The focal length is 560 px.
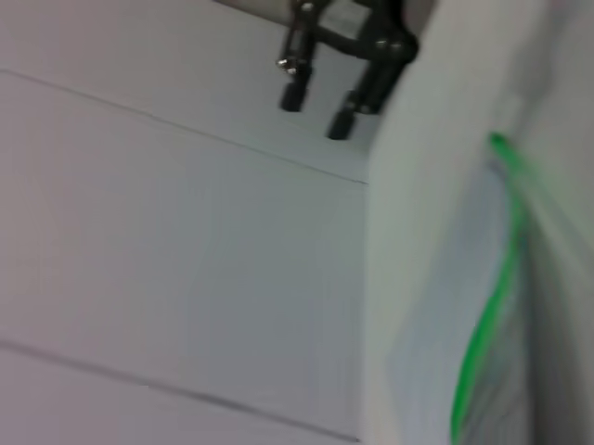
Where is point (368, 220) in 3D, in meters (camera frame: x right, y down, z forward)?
(0.108, -0.007, 0.779)

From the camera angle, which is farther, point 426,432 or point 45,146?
point 45,146

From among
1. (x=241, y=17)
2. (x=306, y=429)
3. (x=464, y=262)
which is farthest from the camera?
(x=241, y=17)

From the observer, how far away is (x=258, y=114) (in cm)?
85.2

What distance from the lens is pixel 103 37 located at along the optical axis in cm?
88.2

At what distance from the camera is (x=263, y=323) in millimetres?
652

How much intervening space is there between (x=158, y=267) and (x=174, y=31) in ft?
1.46

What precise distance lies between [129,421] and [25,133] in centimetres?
40.9

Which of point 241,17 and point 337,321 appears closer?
point 337,321

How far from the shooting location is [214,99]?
852 millimetres

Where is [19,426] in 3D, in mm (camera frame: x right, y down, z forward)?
(-257, 192, 540)

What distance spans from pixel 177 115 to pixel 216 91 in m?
0.08

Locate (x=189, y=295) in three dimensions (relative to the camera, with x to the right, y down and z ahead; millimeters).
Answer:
(-117, 82, 655)

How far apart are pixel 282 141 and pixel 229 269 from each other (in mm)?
237

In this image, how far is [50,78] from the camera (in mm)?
811

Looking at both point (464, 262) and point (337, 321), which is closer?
point (464, 262)

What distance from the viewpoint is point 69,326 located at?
607 mm

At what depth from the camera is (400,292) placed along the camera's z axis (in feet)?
1.88

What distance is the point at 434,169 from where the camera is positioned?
0.56m

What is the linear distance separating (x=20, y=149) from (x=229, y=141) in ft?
0.89

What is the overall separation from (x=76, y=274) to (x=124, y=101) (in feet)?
0.95

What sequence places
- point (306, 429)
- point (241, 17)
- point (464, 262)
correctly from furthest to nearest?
point (241, 17) → point (306, 429) → point (464, 262)

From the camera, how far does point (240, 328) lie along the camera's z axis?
2.108 ft
